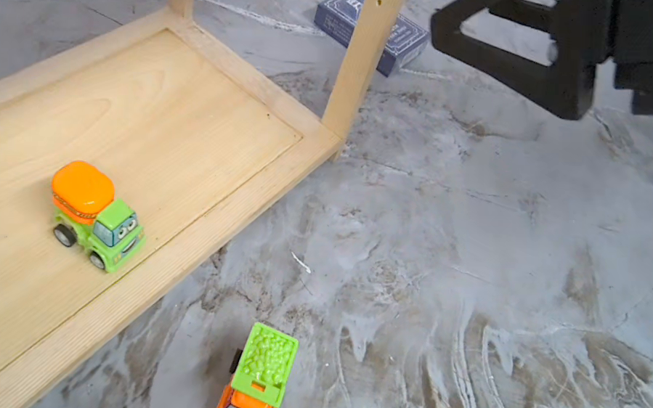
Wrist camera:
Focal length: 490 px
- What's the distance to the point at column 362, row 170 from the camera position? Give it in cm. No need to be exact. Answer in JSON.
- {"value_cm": 38}
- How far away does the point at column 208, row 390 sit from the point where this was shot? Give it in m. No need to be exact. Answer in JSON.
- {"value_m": 0.25}
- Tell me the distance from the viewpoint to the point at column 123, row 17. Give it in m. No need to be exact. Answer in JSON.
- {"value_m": 0.41}
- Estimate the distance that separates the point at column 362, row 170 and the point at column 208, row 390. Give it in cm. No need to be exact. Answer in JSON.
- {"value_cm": 20}
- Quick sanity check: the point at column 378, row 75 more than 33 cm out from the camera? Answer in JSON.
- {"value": true}
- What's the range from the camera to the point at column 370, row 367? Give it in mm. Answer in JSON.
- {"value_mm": 284}
